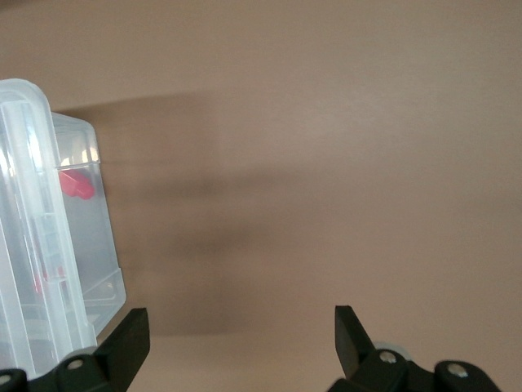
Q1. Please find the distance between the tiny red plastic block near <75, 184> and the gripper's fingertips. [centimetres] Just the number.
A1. 43.6

